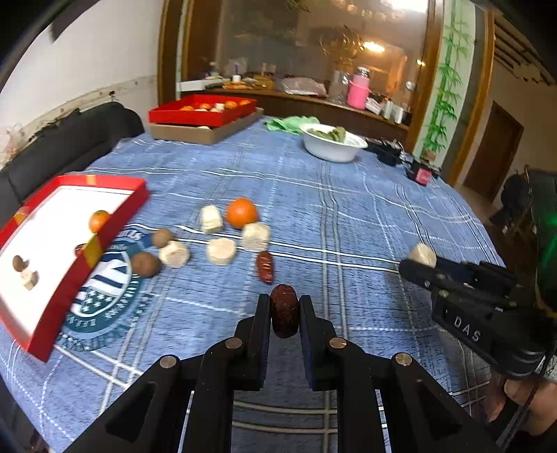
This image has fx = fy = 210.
Q1. distance from camera to the round blue printed emblem at (104,296), in inches? Leave out the unit.
A1. 5.8

Q2. I'd like to know how much farther the red tray at (115,212) is than pixel (307,342) from where the camera is. I need it in inches. Leave out the unit.
A2. 4.2

Q3. Which lies at the greater depth: the dark red date at (284,310) or the blue checked tablecloth at (348,216)?
A3. blue checked tablecloth

Q4. Next: pixel (165,218) or pixel (228,165), which is closer to the camera?
A4. pixel (165,218)

Q5. Please estimate how far the red tray at (115,212) lies from the blue checked tablecloth at (348,216). I need it in inches. Leave out the unit.
A5. 11.6

